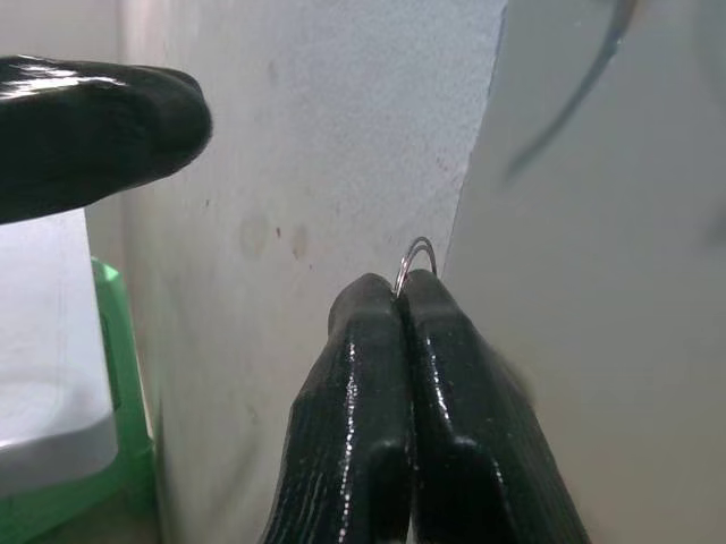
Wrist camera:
Along the camera's viewing axis, point (396, 130) is 8 in out.
Point (323, 23) lies at roughly 10 in from the camera.
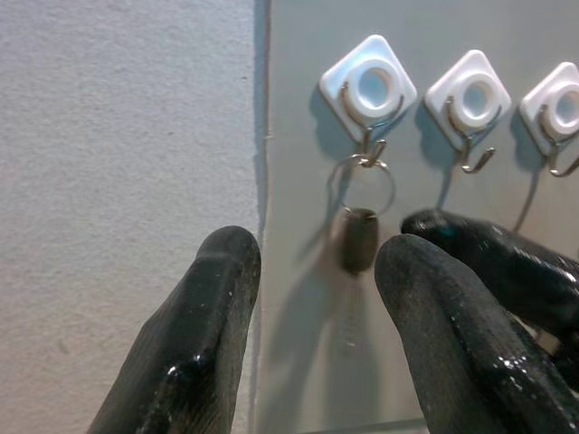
Along the camera's viewing axis, point (33, 304) is 7 in out.
Point (81, 238) lies at roughly 7 in from the camera.
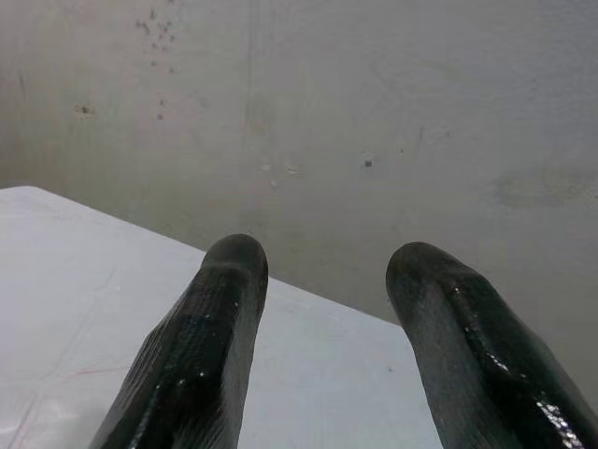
Along the camera's viewing axis, point (551, 252) is 15 in out.
Point (506, 160) lies at roughly 15 in from the camera.
